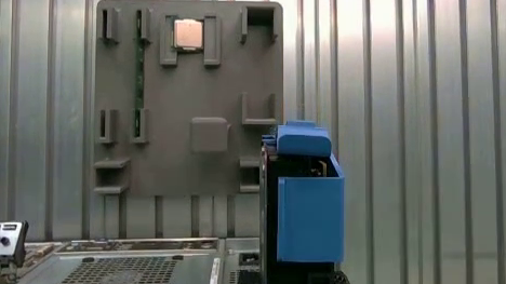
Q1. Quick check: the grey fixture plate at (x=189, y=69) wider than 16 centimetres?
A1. Yep

